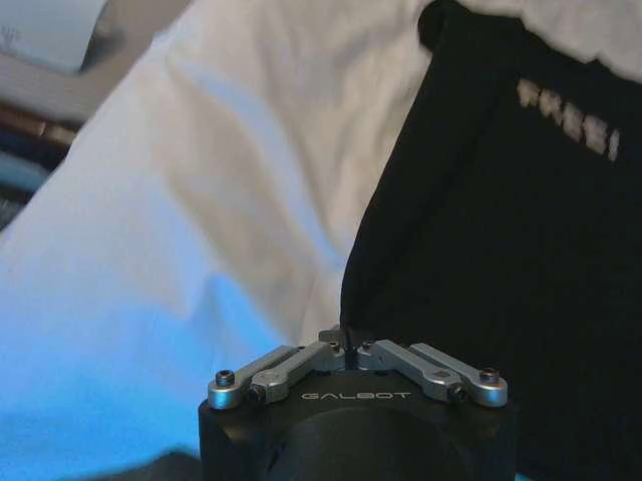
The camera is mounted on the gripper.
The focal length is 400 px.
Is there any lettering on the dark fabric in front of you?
Yes, there is light-coloured lettering on the dark fabric.
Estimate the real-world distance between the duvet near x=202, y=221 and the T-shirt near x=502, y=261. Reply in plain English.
The segment joining the duvet near x=202, y=221 and the T-shirt near x=502, y=261 has a length of 11 in.
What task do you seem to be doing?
Handling or folding a black garment
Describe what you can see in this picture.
A black gripper with silver fingers is at the edge of a black garment with pale lettering, which lies on a rumpled white cloth tinted blue in places.
